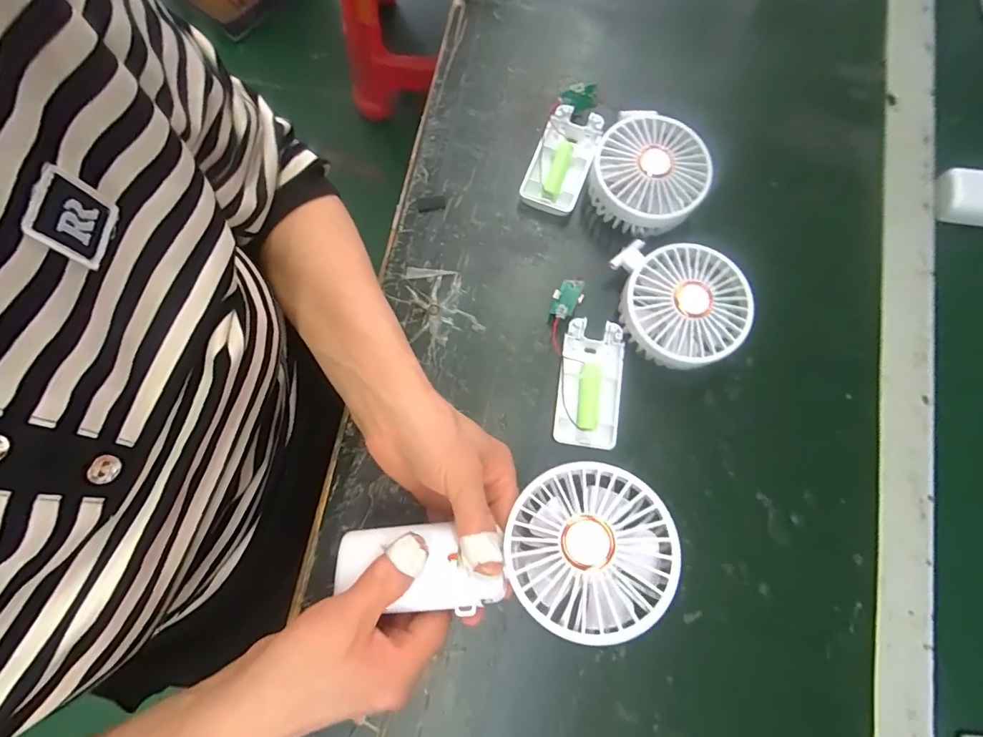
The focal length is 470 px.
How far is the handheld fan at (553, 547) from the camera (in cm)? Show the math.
Opposite edges: (341, 538), (676, 595)
Real span: about 18.6 cm
Apparent span = sqrt((676 - 341)^2 + (595 - 538)^2) = 340 px
Distance from the camera = focal length * real span / apparent span = 470 * 18.6 / 340 = 25.7 cm
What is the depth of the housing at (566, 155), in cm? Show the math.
Opposite edges: (592, 112), (549, 214)
Real span: about 9.1 cm
Apparent span = sqrt((592 - 549)^2 + (214 - 112)^2) = 111 px
Distance from the camera = focal length * real span / apparent span = 470 * 9.1 / 111 = 38.5 cm
